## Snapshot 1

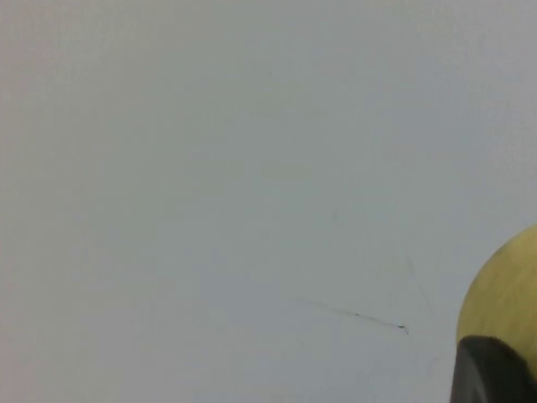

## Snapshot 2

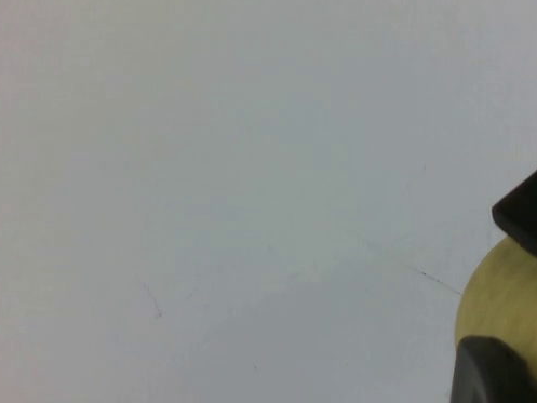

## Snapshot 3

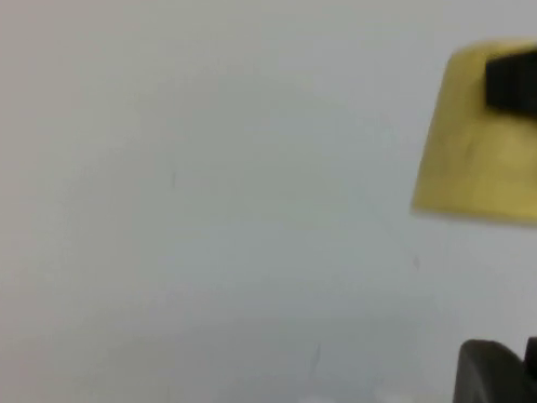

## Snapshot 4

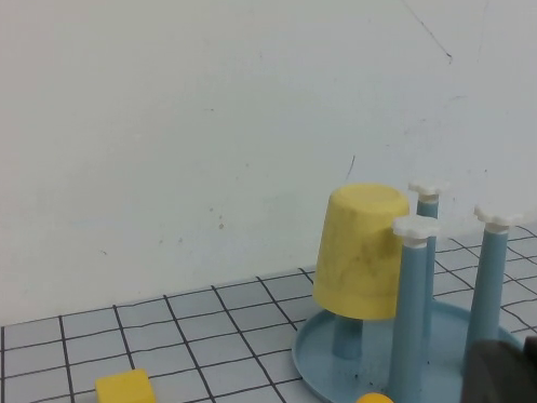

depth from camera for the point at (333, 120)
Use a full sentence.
Seen from the camera, the point at (333, 120) lies at a depth of 62 centimetres.
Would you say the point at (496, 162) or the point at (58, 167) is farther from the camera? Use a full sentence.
Depth comparison of the point at (496, 162) and the point at (58, 167): the farther is the point at (496, 162).
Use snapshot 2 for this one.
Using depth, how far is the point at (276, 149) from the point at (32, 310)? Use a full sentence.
Between the point at (276, 149) and the point at (32, 310), the distance is 21 centimetres.
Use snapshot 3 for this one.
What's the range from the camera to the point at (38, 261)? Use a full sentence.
Seen from the camera, the point at (38, 261) lies at a depth of 51 centimetres.
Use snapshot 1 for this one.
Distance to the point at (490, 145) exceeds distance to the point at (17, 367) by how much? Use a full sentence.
From the camera, the point at (490, 145) is more distant than the point at (17, 367) by 7 centimetres.
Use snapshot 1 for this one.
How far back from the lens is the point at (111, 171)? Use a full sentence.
The photo places the point at (111, 171) at a depth of 49 centimetres.
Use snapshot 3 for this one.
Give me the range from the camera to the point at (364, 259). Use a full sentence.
Along the camera's viewing axis, the point at (364, 259) is 62 centimetres out.
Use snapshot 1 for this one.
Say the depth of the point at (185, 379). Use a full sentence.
The photo places the point at (185, 379) at a depth of 48 centimetres.
